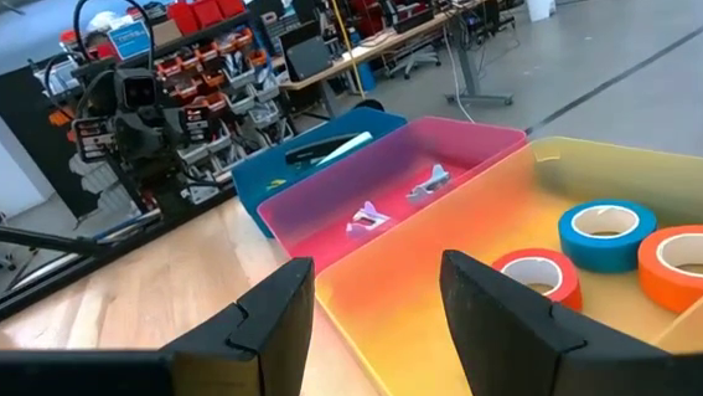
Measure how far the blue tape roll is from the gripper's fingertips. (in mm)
276
